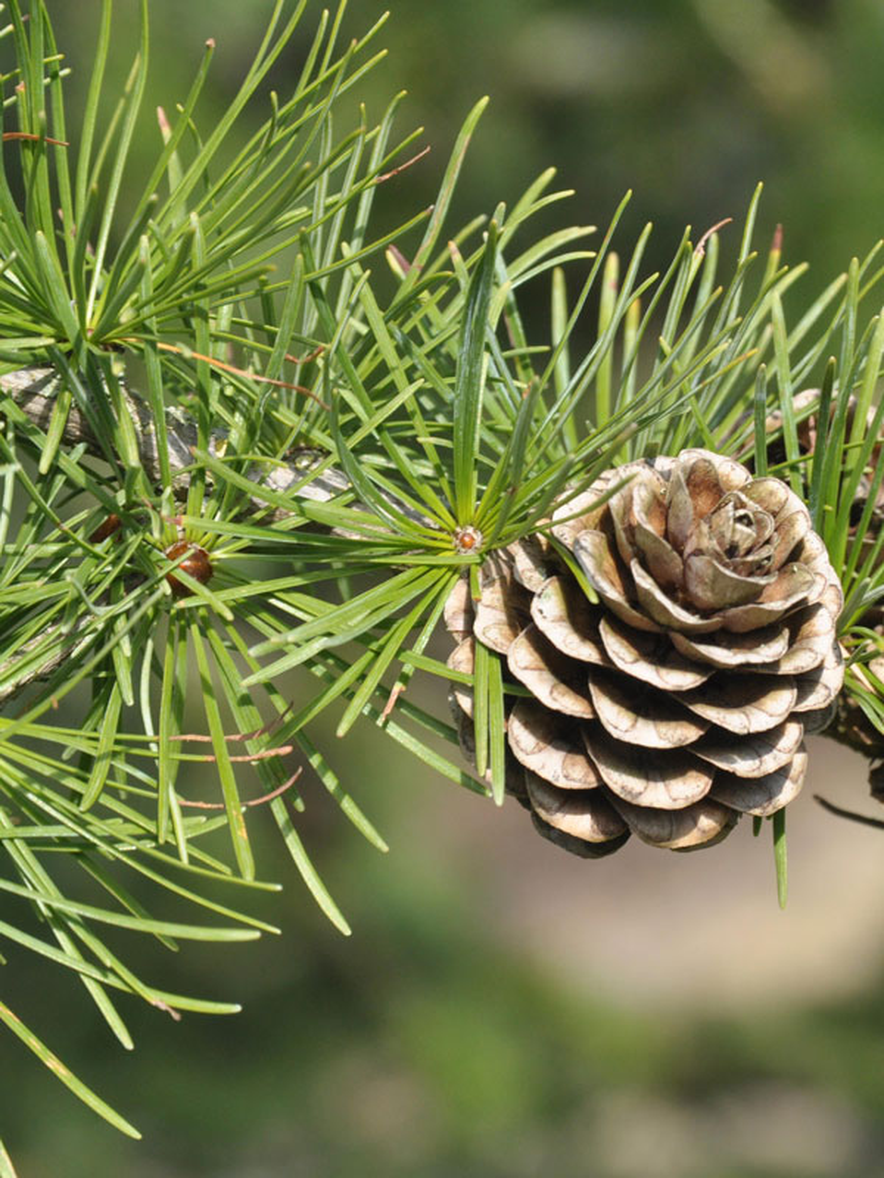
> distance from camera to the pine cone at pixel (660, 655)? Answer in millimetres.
113 mm.
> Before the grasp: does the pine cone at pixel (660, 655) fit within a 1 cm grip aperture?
No.
